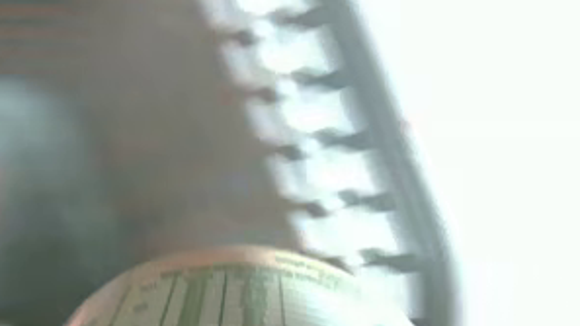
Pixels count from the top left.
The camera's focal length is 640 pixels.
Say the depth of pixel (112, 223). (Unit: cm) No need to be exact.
46 centimeters.
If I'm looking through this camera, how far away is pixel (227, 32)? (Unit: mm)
386 millimeters.
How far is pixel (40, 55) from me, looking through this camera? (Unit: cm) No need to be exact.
43 centimeters.
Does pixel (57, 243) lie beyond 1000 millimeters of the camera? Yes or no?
No.
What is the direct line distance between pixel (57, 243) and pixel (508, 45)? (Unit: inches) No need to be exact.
16 inches.
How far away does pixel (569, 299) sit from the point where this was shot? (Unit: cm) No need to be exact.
58 centimeters.
